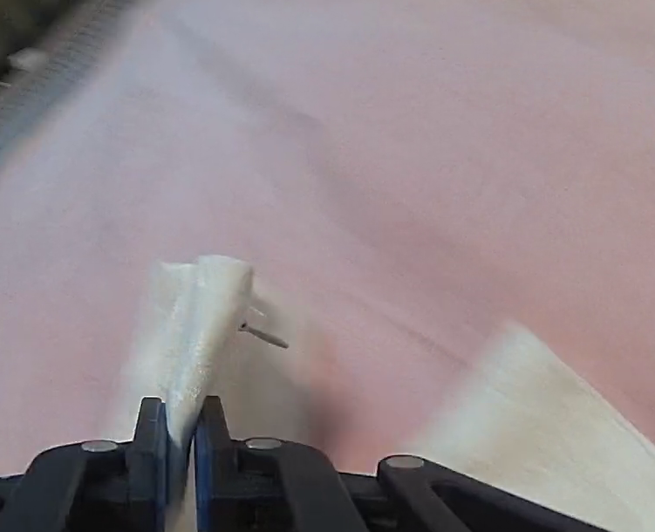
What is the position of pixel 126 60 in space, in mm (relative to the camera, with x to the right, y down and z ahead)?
(-190, -202, 589)

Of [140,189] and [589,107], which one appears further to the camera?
[140,189]

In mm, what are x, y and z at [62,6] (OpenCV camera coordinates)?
(-523, -540, 1176)

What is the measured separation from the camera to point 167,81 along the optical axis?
494 mm

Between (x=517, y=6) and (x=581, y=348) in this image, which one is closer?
(x=581, y=348)

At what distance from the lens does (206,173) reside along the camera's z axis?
0.370 m

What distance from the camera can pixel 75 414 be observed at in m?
0.299

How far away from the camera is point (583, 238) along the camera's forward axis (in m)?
0.213

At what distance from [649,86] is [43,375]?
33.7 cm

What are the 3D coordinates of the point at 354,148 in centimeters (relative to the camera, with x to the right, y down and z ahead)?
(1.4, -5.6, 31.0)

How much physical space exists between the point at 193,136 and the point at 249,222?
0.117 m

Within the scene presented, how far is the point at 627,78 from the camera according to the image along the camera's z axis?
0.243 m

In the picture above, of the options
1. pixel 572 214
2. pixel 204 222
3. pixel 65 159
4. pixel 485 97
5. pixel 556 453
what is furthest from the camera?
pixel 65 159

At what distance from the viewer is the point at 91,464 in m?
0.089

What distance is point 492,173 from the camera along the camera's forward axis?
0.254m

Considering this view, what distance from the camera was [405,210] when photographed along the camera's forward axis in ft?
0.877

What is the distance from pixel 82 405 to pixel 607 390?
24.1 cm

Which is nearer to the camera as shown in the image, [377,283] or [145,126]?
[377,283]

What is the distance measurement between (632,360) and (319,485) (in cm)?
13.1

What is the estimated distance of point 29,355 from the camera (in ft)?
1.180

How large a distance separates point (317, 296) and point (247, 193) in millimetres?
95

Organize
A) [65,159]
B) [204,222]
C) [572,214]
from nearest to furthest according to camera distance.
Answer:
[572,214] < [204,222] < [65,159]

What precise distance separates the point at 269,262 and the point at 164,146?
0.170 meters
